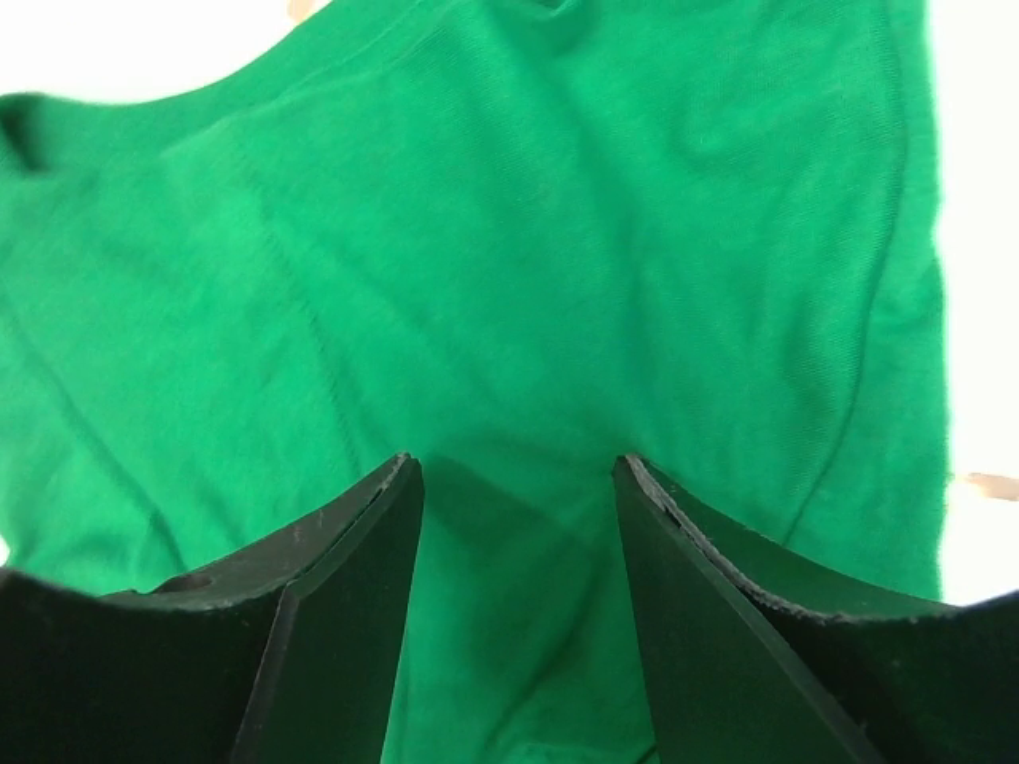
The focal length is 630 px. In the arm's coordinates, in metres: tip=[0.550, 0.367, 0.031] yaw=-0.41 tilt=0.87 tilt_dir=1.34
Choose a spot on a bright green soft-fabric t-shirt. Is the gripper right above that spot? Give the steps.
Bright green soft-fabric t-shirt: at (515, 242)
Spot straight below the gripper: (520, 464)
Offset right in the image ≈ 0.000 m
Offset up in the image ≈ 0.053 m
Image right, in the arm's axes = (cos(yaw), sin(yaw)) = (cos(-0.41), sin(-0.41)) = (0.917, -0.399)
Image up, in the arm's axes = (-sin(yaw), cos(yaw)) = (0.399, 0.917)
Move = offset right × image right + offset up × image up = 0.000 × (0.917, -0.399) + 0.053 × (0.399, 0.917) = (0.021, 0.049) m
Goal = tip + move = (0.550, 0.367) + (0.021, 0.049) = (0.571, 0.416) m
Distance to move = √(0.021² + 0.049²) = 0.053 m
Lined up (within 0.02 m)? 0.053 ≥ 0.02, so no
